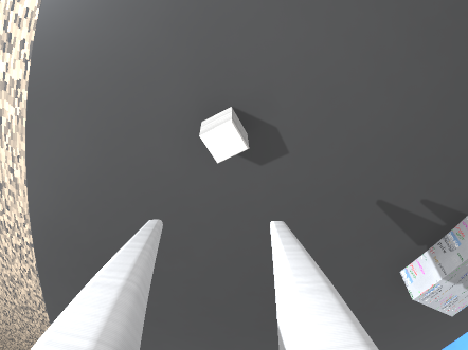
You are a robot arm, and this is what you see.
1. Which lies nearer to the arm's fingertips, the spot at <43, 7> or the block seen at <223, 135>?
block seen at <223, 135>
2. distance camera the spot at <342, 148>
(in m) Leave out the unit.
0.233
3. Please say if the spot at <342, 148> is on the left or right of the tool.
right
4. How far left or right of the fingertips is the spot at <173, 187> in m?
left: 0.049
